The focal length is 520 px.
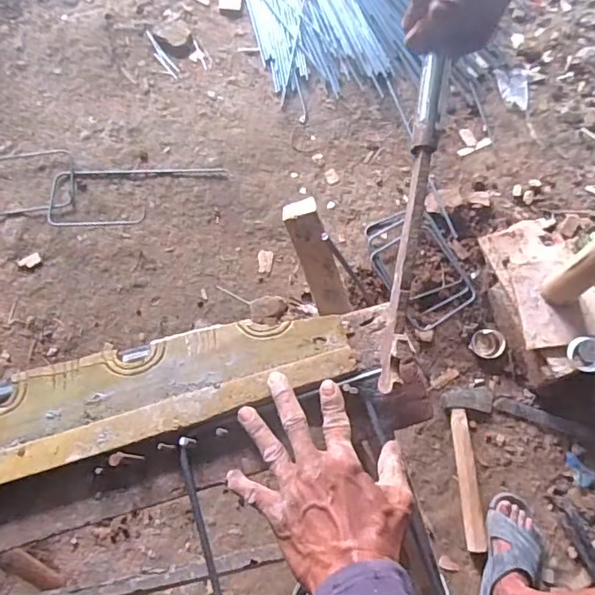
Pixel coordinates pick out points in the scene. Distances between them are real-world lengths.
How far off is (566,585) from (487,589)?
0.733 ft

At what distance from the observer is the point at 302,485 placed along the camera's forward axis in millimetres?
393

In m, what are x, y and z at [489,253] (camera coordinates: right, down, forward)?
(0.466, -0.107, 1.254)

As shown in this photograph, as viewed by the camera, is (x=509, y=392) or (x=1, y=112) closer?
(x=509, y=392)

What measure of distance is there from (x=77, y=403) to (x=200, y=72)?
4.255ft

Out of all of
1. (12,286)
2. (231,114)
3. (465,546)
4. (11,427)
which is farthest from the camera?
(231,114)

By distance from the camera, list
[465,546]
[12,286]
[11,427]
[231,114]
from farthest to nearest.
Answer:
[231,114], [12,286], [465,546], [11,427]

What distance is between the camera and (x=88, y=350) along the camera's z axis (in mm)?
1262

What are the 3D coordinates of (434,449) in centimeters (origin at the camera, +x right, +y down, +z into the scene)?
(32.4, 36.0, 122.3)

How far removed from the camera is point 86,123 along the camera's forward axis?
1.407 m

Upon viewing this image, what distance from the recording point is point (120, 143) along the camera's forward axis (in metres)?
1.388

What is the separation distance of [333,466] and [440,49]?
382 mm

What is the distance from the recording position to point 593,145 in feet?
4.968

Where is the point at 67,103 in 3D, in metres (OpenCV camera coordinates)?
(-0.635, -0.535, 1.423)

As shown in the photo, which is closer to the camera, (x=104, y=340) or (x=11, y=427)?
(x=11, y=427)

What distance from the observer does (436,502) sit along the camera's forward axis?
46.84 inches

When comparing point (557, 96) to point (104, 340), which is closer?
point (104, 340)

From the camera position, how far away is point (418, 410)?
18.59 inches

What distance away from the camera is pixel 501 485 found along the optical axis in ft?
3.980

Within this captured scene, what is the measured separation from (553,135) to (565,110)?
3.74 inches

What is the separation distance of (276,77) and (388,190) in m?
0.489

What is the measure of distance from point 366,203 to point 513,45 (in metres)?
0.731

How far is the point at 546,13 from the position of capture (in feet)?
5.370
